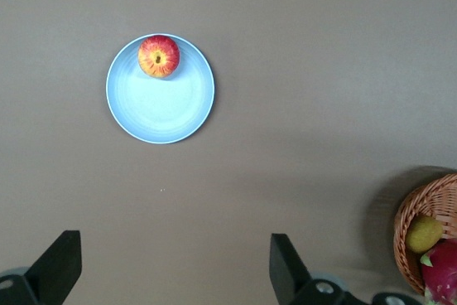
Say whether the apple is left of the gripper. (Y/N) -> Y.
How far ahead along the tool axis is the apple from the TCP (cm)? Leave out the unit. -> 39.2
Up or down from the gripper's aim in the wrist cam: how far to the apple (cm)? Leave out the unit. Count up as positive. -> 16.3
